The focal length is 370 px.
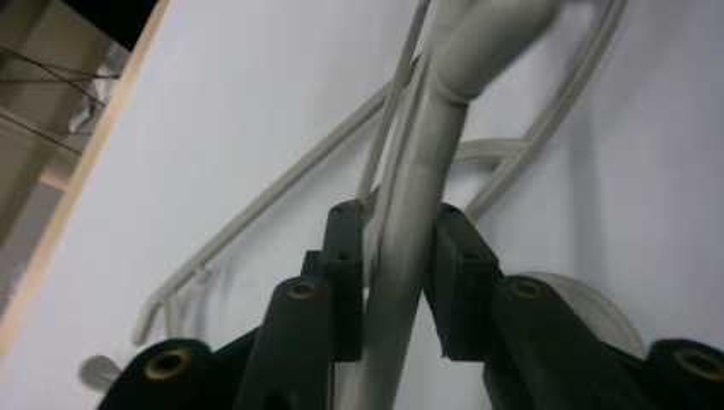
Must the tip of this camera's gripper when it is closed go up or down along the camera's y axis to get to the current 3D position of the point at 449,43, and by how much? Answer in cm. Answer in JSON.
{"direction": "up", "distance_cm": 4.1}

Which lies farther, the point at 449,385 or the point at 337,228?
the point at 449,385

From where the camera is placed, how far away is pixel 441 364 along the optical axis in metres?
0.16

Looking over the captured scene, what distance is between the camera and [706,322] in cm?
12.4

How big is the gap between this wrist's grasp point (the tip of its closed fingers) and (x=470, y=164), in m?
0.09

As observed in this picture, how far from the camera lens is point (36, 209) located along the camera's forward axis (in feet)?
6.00

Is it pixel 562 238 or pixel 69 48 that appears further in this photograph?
pixel 69 48

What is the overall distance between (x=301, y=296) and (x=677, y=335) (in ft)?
0.44

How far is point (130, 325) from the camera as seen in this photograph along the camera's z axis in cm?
25.9

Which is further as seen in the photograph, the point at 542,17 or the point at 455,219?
the point at 455,219

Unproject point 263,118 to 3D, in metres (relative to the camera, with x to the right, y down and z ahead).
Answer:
(-0.076, -0.067, 0.285)

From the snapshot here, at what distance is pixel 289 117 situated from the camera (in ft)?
0.89

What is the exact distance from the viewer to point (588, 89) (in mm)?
176

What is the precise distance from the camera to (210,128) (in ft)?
1.03

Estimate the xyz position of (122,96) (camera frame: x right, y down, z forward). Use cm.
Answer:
(-31.6, -14.3, 48.3)

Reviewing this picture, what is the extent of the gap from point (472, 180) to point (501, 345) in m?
0.12

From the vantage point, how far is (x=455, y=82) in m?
0.08

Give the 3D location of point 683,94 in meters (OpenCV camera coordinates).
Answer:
(0.136, -0.047, 0.156)

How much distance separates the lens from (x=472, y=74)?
7.5 centimetres

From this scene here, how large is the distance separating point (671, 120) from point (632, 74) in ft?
0.10

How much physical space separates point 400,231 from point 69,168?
6.205ft

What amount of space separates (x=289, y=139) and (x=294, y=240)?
0.259 feet

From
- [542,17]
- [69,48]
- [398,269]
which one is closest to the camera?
[542,17]

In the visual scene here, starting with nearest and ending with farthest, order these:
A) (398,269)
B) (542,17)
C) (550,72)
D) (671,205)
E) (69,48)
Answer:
1. (542,17)
2. (398,269)
3. (671,205)
4. (550,72)
5. (69,48)

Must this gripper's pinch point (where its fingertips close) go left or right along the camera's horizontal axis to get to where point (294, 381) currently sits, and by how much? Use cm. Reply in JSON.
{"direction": "left", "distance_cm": 1.9}

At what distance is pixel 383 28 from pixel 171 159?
210 mm

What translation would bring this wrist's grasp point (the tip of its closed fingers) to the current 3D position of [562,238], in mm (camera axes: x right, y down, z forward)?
(75, 6, 42)
